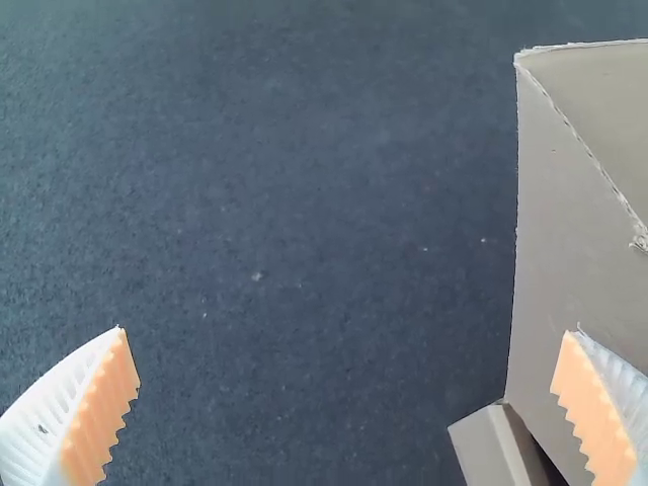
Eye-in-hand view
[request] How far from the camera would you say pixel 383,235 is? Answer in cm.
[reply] 31.4 cm or so.
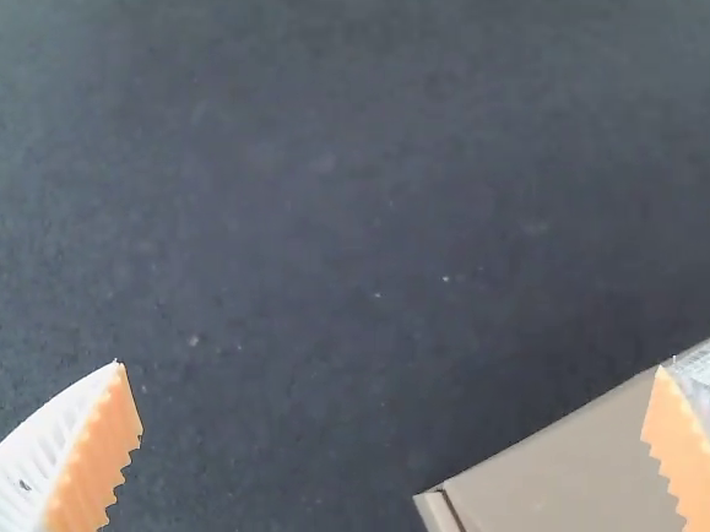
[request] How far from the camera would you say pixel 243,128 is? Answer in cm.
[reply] 37.2 cm or so.
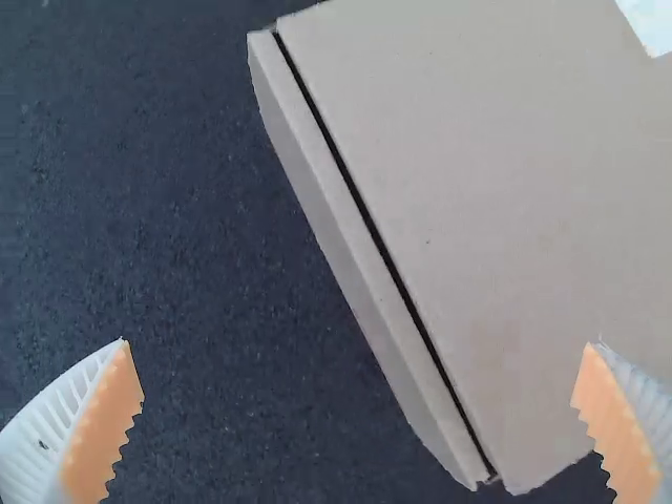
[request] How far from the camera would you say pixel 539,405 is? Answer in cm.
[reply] 12.8 cm or so.
